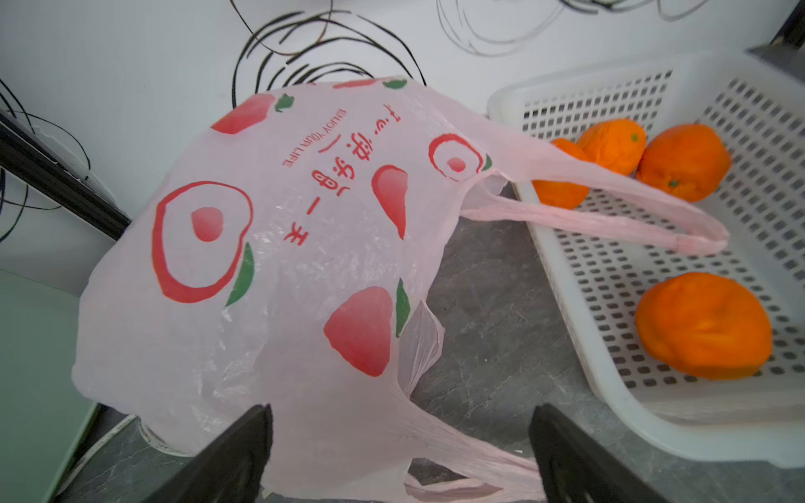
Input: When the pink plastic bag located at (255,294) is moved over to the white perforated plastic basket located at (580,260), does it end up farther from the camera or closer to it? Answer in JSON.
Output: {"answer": "farther"}
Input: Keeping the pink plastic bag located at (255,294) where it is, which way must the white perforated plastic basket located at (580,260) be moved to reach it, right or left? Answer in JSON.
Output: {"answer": "left"}
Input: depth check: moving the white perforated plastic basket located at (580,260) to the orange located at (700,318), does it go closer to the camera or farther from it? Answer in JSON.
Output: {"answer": "closer"}
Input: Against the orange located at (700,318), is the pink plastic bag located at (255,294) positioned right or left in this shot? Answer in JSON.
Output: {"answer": "left"}
